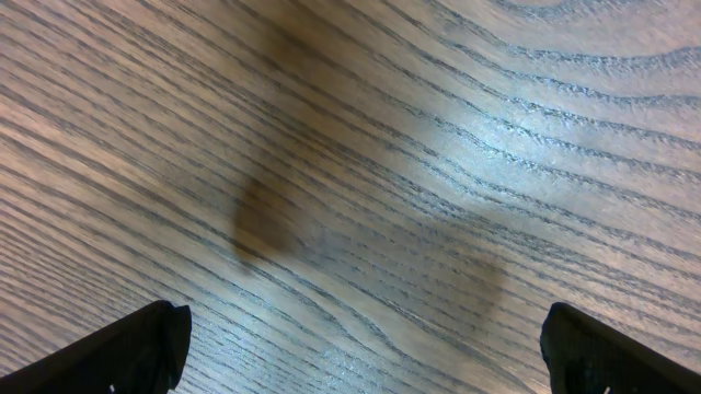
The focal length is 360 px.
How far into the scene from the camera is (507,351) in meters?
0.123

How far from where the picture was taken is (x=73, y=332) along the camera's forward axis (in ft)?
0.426

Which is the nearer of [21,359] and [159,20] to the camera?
[159,20]

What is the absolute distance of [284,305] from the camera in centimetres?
12.3

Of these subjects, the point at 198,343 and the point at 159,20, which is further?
the point at 198,343

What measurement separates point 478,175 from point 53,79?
0.137m

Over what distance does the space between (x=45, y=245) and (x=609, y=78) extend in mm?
191

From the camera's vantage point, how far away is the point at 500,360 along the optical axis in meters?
0.124

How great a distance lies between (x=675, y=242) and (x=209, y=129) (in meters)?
0.152

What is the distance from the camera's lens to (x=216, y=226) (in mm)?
118

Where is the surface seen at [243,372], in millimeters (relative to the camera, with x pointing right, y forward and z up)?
(-40, 130, -64)

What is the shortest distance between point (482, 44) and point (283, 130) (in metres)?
0.064

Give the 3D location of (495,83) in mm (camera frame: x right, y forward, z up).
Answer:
(42, 105, 34)

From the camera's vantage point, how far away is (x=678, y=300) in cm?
11.6

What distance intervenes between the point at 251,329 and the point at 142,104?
3.28 inches

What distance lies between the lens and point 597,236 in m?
0.113

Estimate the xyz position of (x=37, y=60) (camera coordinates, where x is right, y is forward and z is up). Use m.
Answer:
(-0.098, 0.110, 0.043)

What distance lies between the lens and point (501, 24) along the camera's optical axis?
0.101 m

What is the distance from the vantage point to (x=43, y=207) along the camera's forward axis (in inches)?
4.72

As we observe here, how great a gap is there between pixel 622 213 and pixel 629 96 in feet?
0.118
